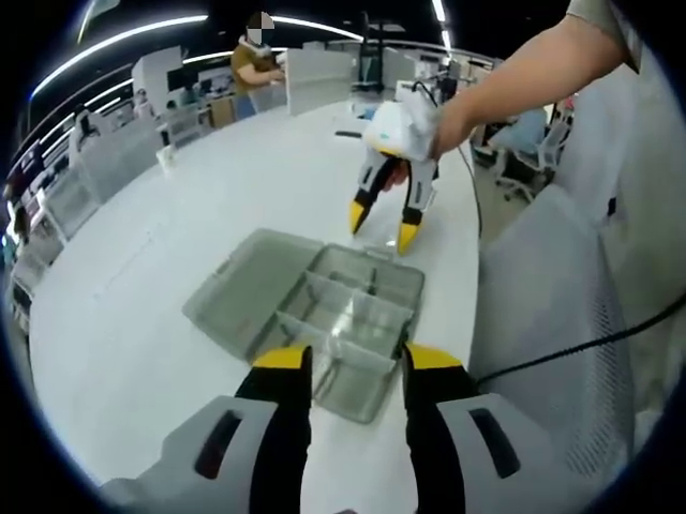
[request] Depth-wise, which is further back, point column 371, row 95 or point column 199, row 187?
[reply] point column 371, row 95
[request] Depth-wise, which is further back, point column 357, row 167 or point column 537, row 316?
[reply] point column 357, row 167
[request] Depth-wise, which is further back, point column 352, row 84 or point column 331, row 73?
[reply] point column 352, row 84
